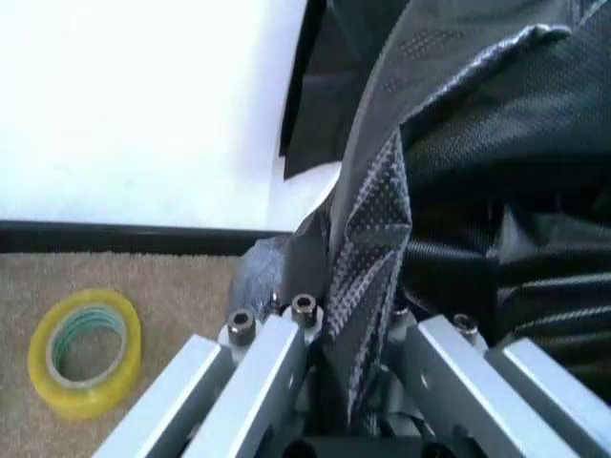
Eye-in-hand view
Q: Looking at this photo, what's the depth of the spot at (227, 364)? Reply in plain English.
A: The spot at (227, 364) sits 0.084 m from the camera.
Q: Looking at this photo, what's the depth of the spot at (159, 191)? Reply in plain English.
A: The spot at (159, 191) sits 0.449 m from the camera.
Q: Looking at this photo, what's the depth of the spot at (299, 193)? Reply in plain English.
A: The spot at (299, 193) sits 0.520 m from the camera.
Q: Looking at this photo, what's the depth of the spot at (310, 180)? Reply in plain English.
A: The spot at (310, 180) sits 0.508 m from the camera.
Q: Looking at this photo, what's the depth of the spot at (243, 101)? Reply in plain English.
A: The spot at (243, 101) sits 0.390 m from the camera.
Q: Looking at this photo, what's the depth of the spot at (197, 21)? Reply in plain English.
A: The spot at (197, 21) sits 0.318 m from the camera.
